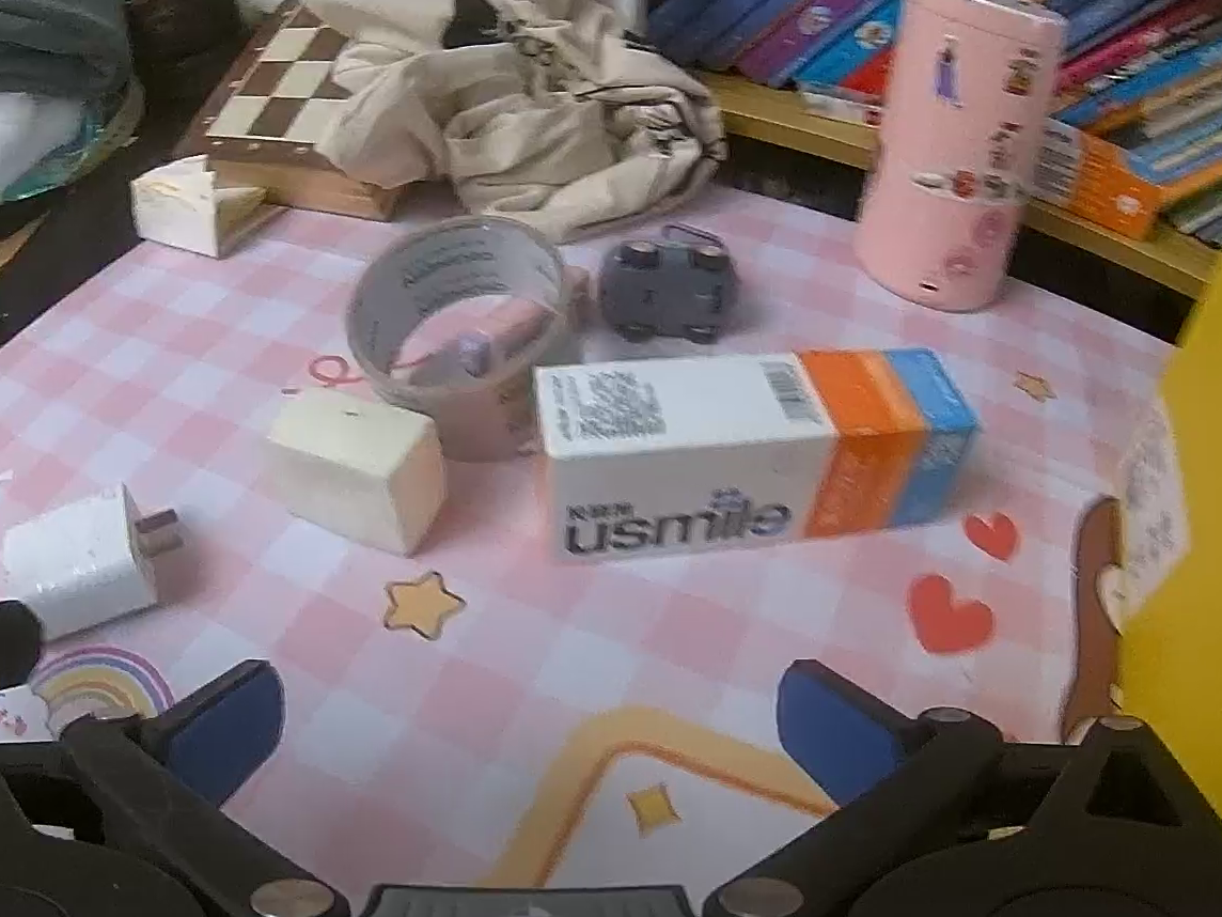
in the photo, does the white charger plug have to go down or up to get to the small dark toy?
up
Which direction in the image, down or up, should the pink cylinder be moved toward the small dark toy?
down
In terms of the image's left and right, which way does the white charger plug go to reach the pink cylinder?
right
